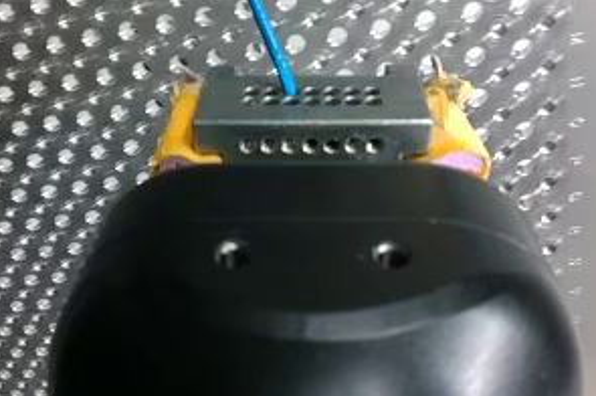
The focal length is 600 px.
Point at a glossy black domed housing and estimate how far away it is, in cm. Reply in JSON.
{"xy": [328, 291], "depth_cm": 7.3}
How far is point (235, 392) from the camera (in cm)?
6.9
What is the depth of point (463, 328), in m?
0.071
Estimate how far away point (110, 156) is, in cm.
33.5
